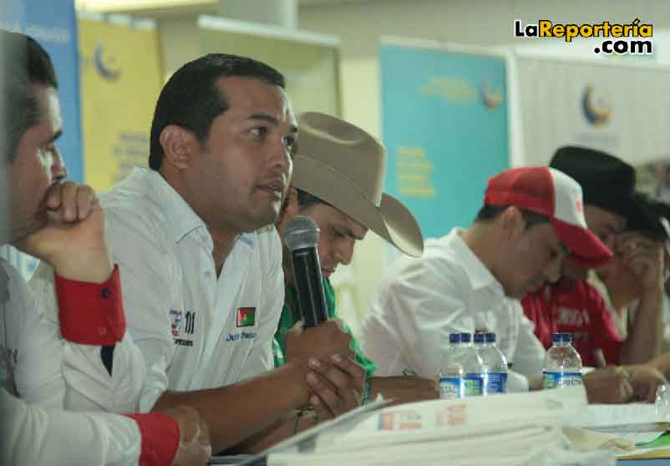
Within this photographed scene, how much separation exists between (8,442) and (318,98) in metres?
8.93

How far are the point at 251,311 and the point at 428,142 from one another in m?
7.25

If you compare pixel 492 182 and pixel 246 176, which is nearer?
pixel 246 176

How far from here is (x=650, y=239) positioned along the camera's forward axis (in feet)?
25.9

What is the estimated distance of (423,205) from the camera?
438 inches

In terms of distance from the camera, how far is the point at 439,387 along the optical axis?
4.58m

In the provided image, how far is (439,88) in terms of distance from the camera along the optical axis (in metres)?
11.3

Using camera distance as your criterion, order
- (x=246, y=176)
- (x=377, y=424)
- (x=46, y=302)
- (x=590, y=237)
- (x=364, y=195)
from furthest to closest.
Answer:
(x=590, y=237) → (x=364, y=195) → (x=246, y=176) → (x=46, y=302) → (x=377, y=424)

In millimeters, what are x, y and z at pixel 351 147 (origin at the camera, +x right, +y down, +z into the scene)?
(38, -202, 4871)

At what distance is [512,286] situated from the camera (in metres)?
6.20

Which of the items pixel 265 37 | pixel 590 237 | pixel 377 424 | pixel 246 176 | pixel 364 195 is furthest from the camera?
pixel 265 37

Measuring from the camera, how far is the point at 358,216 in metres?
4.72

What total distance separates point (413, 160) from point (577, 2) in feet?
10.6

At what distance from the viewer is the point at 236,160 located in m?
3.73

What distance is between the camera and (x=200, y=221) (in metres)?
3.72

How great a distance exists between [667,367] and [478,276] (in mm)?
686

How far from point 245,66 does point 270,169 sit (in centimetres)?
23

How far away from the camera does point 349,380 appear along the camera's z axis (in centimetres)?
343

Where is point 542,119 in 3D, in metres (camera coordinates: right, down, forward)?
(1.18, -0.65, 11.77)

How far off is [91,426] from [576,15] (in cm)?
1164

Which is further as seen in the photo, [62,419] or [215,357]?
[215,357]

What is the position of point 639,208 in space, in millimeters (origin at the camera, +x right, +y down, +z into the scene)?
(1123, -91, 7613)

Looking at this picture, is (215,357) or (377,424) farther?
(215,357)
